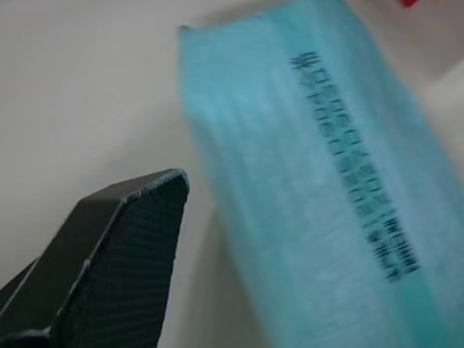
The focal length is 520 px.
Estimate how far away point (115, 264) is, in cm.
7.0
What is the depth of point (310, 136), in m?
0.101
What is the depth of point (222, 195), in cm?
10.0
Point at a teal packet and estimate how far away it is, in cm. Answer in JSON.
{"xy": [381, 302], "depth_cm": 9.1}
